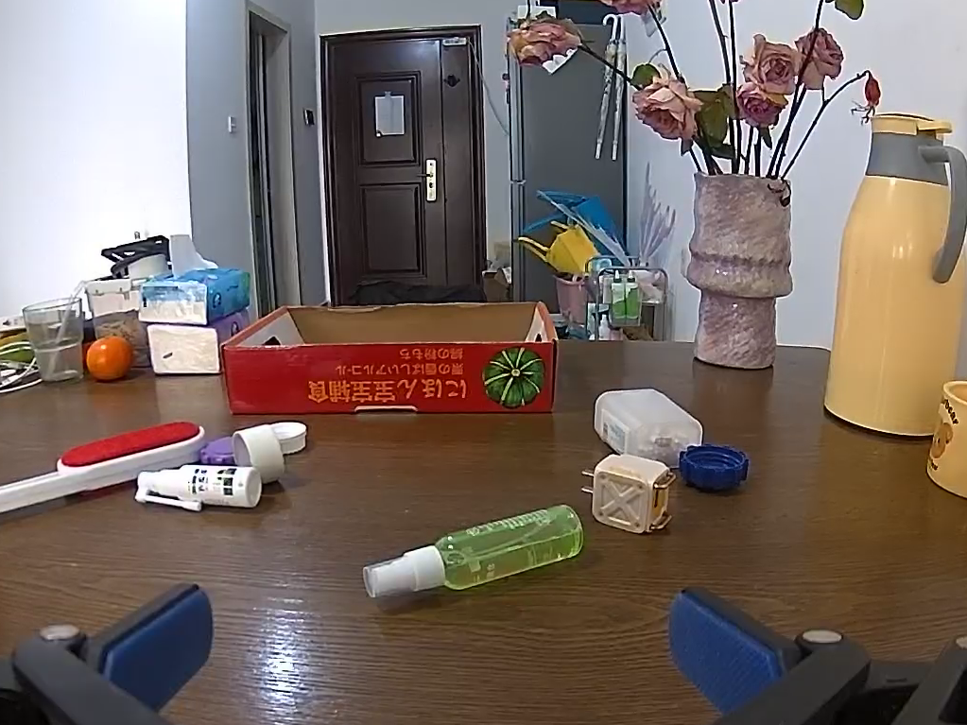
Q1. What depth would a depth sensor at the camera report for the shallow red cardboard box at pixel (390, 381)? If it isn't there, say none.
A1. 67.3 centimeters

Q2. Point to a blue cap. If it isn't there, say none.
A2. (713, 467)

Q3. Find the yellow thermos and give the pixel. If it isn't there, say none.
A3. (900, 283)

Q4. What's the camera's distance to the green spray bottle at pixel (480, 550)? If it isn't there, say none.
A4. 38.7 centimeters

